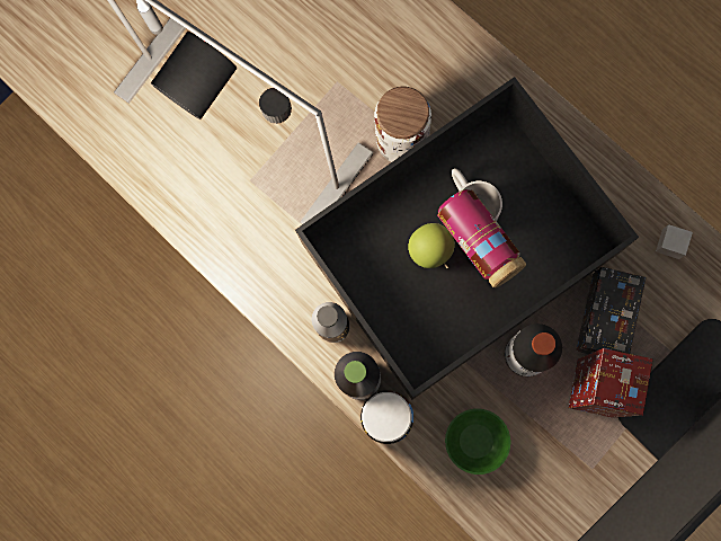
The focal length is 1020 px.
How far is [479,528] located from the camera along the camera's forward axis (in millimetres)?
1548

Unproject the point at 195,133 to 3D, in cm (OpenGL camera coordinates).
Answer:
(-26.9, 22.3, -166.3)

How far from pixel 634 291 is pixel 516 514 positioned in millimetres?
379

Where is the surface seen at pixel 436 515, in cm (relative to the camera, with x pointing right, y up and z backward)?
(17.4, -56.1, -234.9)

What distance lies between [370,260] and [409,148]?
0.192m

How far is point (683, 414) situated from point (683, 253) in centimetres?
24.3

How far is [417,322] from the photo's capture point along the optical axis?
62.88 inches

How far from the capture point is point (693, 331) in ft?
5.159

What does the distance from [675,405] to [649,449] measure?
3.05 inches

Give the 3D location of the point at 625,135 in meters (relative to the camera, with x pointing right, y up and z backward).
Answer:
(0.637, 0.323, -2.473)

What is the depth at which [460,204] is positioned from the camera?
4.863 ft

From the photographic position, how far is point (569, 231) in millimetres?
1611

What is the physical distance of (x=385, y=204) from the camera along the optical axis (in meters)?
1.629

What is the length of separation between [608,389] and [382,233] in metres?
0.444

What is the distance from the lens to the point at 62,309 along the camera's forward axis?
2.457m

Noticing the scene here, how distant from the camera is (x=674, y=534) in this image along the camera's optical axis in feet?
3.611

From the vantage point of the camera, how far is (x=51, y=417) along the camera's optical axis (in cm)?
241.7

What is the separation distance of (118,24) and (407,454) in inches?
33.48
